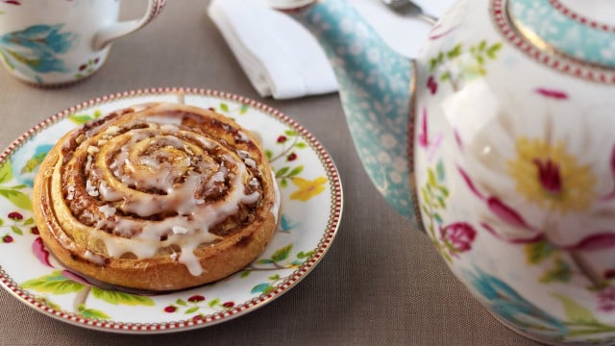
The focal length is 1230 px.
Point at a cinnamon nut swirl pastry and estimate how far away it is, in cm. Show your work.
Pixel: (157, 197)
Opposite edges: (34, 201), (278, 195)
Span in the image = √((278 − 34)² + (201 − 195)²) = 244 px
Real span ≈ 12.0 cm
Distance = focal length × real span / span in the image = 1230 × 12.0 / 244 = 60.5 cm
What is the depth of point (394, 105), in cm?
53.0
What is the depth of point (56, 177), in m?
0.623
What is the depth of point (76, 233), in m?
0.592
